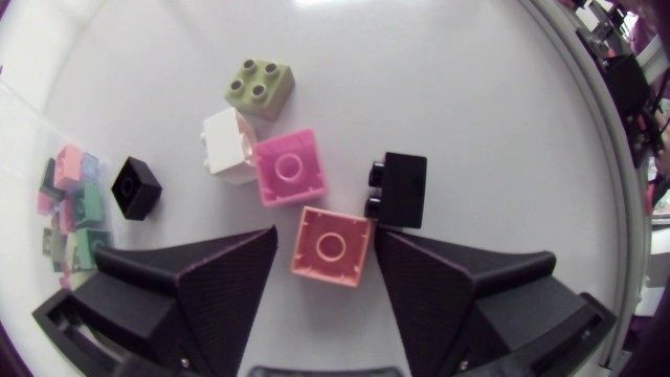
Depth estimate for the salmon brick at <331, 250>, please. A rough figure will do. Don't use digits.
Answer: eleven centimetres
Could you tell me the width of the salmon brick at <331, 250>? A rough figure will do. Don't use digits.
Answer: three centimetres
